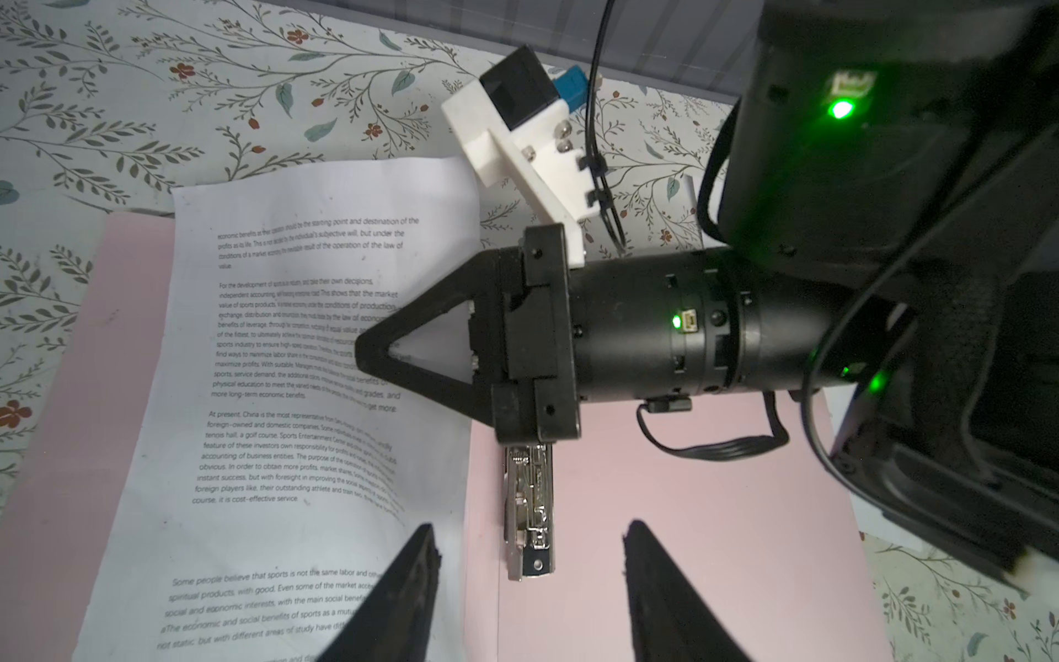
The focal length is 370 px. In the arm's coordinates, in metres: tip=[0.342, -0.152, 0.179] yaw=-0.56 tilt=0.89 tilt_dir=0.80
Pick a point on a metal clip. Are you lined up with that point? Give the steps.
Metal clip: at (527, 460)
Going straight down, the gripper lands at: (463, 518)
Offset right in the picture ~ 0.038 m
Offset up in the picture ~ 0.032 m
Picture right, in the arm's axes = (cos(yaw), sin(yaw)) = (cos(-0.56), sin(-0.56)) = (0.847, -0.531)
Picture up, in the arm's axes = (-sin(yaw), cos(yaw)) = (0.531, 0.847)
Move = offset right * picture right + offset up * picture up = 0.038 * (0.847, -0.531) + 0.032 * (0.531, 0.847) = (0.049, 0.007) m
Target = tip + move = (0.342, -0.152) + (0.049, 0.007) = (0.391, -0.145) m
Length of the move = sqrt(0.049**2 + 0.007**2) = 0.049 m
Lined up (within 0.02 m)? 0.049 >= 0.02, so no
